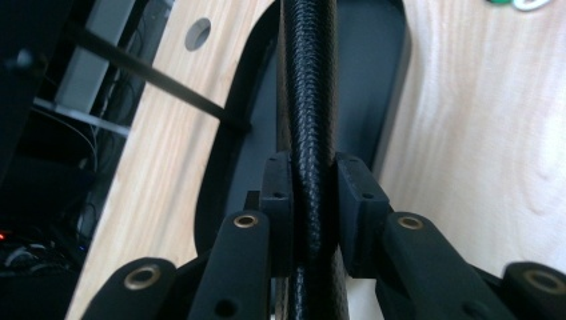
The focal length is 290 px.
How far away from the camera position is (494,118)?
0.191 metres

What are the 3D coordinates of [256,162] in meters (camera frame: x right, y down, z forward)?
(-0.026, 0.002, 0.284)

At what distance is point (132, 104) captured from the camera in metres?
1.558

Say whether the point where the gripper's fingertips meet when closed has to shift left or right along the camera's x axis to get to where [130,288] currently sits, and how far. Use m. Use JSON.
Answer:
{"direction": "left", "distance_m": 0.039}

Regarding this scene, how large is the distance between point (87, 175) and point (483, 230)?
1.632 metres

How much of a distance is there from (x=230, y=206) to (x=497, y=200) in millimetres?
216

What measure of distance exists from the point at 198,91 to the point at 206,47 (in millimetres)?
63

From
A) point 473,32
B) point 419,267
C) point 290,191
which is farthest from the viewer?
point 473,32

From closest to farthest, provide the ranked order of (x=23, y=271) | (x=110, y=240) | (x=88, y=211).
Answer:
(x=110, y=240) < (x=23, y=271) < (x=88, y=211)

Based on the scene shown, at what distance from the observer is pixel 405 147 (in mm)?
216

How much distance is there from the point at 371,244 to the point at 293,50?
0.242 feet

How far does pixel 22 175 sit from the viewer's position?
3.947 feet

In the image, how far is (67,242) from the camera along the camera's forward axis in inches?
57.20

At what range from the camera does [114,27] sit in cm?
147.7

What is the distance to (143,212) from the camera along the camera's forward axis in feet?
1.189

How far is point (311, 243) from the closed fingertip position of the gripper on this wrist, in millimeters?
30

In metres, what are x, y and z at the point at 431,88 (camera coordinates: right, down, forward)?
(0.111, -0.054, 0.216)

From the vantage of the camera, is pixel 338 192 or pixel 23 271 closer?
pixel 338 192

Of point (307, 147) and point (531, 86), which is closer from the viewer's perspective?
point (307, 147)

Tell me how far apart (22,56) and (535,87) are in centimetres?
28.7

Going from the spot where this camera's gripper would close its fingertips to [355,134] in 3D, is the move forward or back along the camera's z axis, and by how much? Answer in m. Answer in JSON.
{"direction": "forward", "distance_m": 0.124}

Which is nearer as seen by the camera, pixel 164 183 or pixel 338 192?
pixel 338 192

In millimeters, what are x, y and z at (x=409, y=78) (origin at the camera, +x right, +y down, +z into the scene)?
(99, -65, 227)

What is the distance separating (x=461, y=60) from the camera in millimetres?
210

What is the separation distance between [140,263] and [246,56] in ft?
0.850

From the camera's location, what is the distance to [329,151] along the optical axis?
98 millimetres

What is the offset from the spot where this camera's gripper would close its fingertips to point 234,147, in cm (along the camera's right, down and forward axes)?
(-6.0, -2.1, 18.3)
